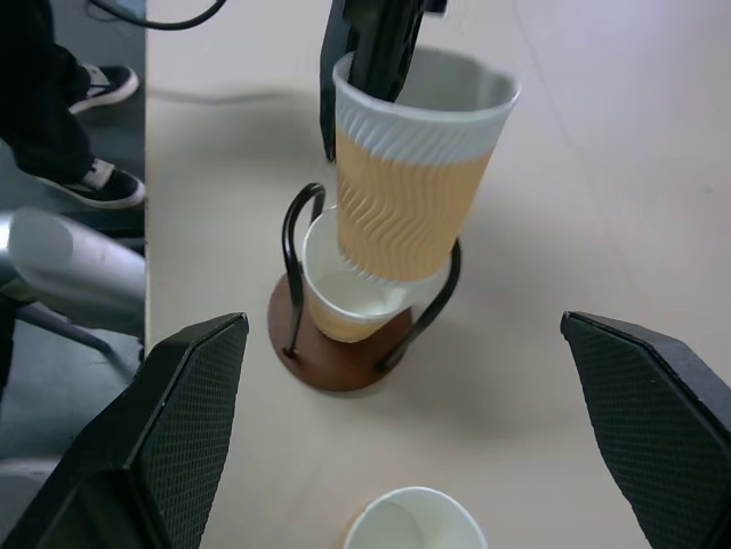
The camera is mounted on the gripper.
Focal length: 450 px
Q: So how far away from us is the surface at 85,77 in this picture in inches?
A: 44.3
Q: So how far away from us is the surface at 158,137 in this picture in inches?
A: 14.6
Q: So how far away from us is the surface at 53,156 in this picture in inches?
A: 37.7
